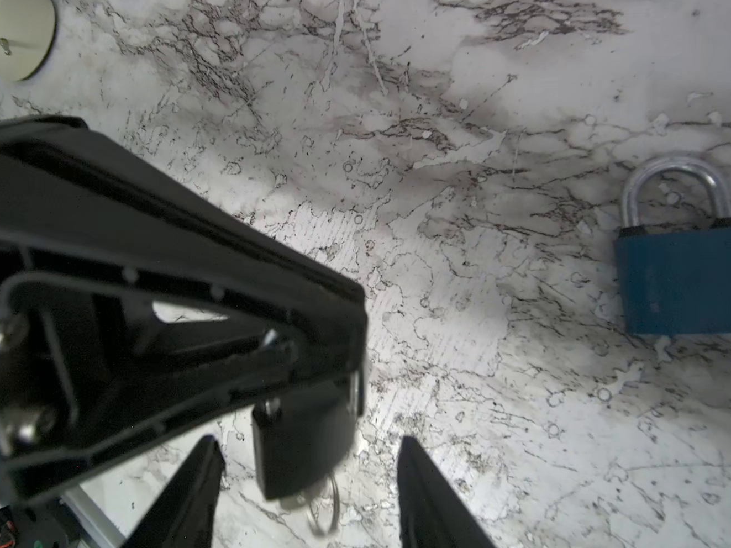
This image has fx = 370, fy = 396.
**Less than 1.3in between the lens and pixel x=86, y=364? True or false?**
False.

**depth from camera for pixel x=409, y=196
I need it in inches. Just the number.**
8.4

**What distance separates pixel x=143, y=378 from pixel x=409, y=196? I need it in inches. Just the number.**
6.4

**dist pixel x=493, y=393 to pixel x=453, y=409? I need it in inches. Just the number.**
0.8

